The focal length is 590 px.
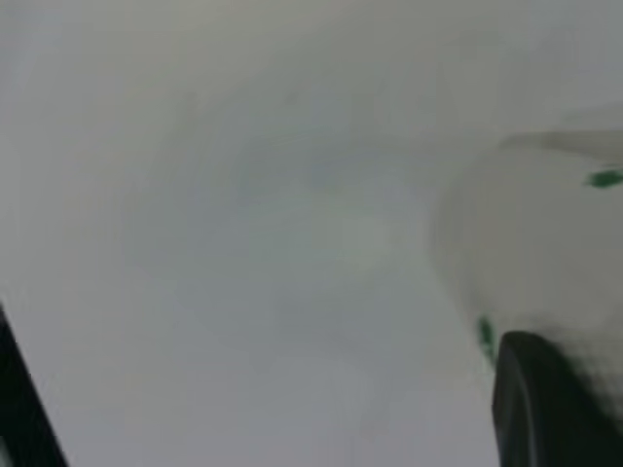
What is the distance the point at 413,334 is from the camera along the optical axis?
274 mm

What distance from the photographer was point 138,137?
352mm

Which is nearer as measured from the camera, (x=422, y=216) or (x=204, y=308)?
(x=422, y=216)

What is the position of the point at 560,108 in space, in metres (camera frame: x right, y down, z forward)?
(0.084, -0.046, 0.209)

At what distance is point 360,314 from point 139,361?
20.3cm

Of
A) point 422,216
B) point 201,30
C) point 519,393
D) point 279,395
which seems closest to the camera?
point 519,393

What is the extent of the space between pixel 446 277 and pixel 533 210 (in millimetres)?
49

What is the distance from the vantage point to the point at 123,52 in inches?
13.38

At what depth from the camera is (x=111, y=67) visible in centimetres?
35.0

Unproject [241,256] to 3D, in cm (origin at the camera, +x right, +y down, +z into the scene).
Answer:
(-4.2, 0.9, 32.9)

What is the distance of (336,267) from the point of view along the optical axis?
0.290 meters

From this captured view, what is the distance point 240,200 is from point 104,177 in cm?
11.9

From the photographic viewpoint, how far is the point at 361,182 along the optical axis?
267mm

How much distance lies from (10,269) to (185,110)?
27.5cm

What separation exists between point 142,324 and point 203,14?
21.2 centimetres

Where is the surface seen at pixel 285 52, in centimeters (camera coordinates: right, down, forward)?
(-1.5, -8.6, 27.3)

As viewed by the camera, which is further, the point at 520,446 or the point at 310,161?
the point at 310,161

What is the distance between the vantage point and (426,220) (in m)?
0.253

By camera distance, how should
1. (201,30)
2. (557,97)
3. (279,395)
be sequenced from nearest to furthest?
(557,97)
(201,30)
(279,395)

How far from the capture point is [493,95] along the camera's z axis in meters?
0.222

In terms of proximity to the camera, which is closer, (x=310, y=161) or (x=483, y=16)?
(x=483, y=16)

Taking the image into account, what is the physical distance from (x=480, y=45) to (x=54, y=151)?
30.8 cm

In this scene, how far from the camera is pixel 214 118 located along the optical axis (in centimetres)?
31.1
